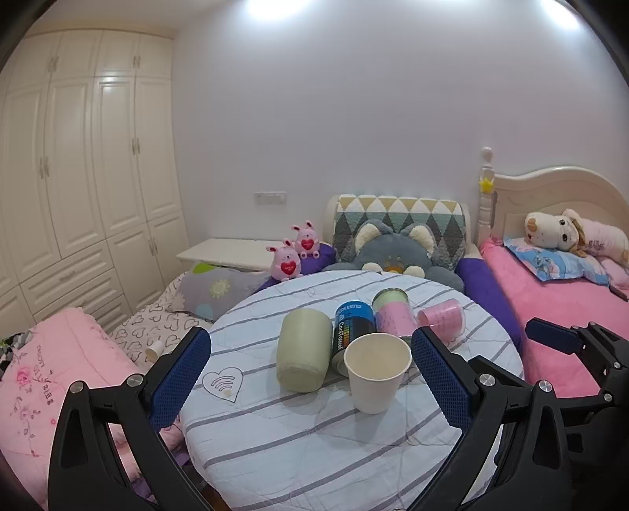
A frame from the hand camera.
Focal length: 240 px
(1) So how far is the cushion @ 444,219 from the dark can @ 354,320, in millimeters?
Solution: 923
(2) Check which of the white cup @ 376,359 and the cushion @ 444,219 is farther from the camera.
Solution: cushion
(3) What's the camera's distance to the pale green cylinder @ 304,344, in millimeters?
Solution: 294
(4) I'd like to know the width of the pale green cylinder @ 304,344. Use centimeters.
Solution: 6.9
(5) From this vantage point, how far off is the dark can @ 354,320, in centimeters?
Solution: 33.8
